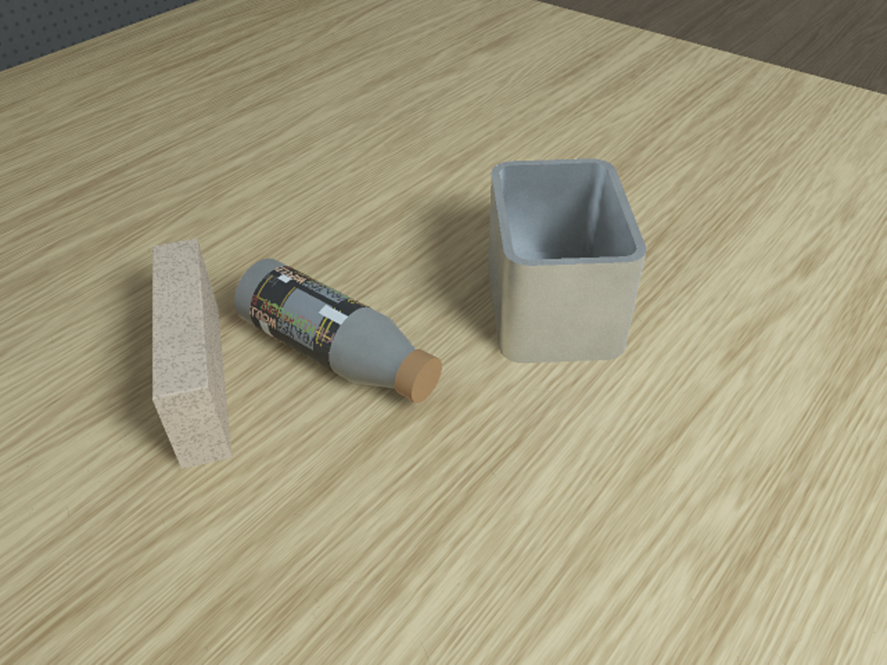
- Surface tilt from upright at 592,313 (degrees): 0°
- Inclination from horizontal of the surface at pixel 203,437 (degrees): 90°
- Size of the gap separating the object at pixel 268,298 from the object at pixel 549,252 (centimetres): 5.1 cm
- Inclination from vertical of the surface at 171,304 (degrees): 90°
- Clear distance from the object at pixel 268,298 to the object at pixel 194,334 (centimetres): 1.4 cm
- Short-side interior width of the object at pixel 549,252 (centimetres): 7.4 cm
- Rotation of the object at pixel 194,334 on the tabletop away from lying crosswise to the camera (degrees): 74°
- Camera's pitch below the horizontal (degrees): 44°
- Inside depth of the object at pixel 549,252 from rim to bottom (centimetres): 7.6 cm
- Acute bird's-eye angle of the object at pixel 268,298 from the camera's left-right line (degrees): 37°
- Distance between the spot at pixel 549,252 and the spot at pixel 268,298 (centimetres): 21.5 cm
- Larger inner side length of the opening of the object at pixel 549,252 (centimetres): 10.5 cm
